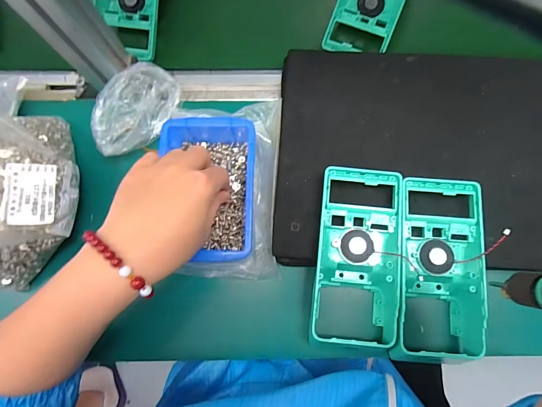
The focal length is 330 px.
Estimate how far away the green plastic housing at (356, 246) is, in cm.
32.9
